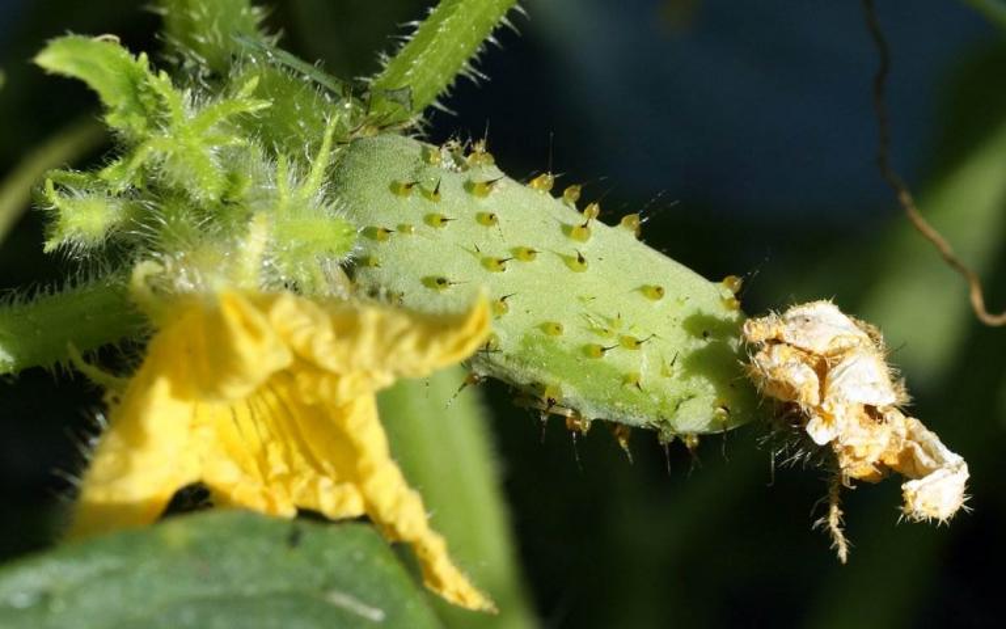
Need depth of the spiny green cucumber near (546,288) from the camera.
20.3 cm

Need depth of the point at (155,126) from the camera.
19.7 cm

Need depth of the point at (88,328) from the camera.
20.4 cm

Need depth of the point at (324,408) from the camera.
18.8 cm

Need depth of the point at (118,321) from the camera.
20.5 cm

